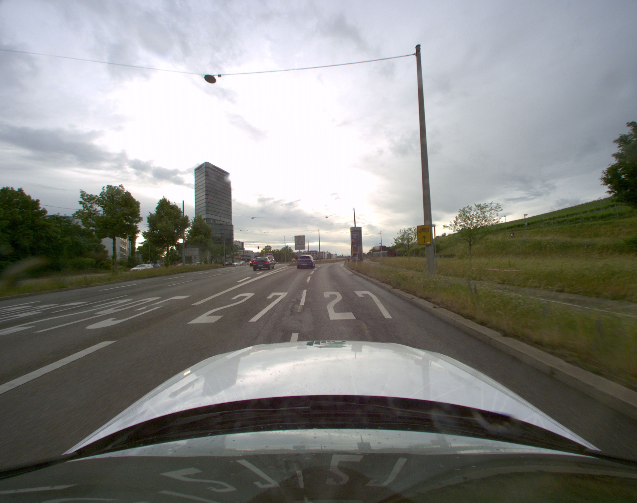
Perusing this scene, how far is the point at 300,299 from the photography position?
318 inches

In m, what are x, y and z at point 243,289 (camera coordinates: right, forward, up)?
(-3.58, 10.71, -1.74)

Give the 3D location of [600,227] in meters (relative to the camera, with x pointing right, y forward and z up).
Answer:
(36.17, 31.09, 2.96)

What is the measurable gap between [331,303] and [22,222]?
5300cm

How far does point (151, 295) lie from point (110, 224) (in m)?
14.8

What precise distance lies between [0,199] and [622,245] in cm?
7600

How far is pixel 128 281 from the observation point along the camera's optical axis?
19.9 metres

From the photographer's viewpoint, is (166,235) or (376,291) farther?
(166,235)

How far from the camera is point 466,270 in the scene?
15.9 metres

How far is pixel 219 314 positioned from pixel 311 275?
1106 cm

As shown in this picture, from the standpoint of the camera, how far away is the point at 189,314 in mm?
6191

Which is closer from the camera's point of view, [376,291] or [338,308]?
[338,308]

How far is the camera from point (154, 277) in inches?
931

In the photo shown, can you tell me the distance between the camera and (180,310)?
679 cm

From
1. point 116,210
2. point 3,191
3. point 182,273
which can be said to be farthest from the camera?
point 3,191

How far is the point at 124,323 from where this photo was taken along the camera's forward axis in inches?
225

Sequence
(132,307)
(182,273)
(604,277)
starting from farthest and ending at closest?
1. (182,273)
2. (604,277)
3. (132,307)

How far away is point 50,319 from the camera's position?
663 centimetres

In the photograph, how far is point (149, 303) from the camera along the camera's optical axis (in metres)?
8.08

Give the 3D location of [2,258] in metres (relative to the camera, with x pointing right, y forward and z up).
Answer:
(-45.25, 33.65, -1.23)

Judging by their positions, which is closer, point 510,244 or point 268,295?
point 268,295

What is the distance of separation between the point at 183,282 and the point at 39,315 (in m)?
8.92

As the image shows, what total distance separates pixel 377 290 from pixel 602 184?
10785 millimetres
